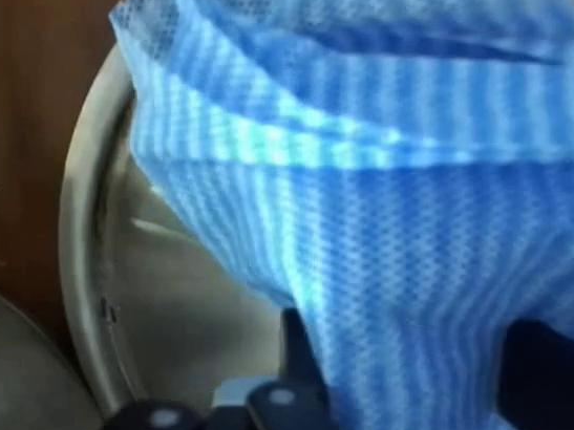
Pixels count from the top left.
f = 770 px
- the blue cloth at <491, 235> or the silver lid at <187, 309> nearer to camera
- the blue cloth
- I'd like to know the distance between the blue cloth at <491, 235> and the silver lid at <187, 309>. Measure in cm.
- 10.5 cm
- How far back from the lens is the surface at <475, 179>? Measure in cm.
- 13.6 cm
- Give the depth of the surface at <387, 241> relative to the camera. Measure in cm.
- 13.6 cm
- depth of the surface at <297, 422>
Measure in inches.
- 4.5 in
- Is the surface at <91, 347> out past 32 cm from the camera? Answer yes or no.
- no
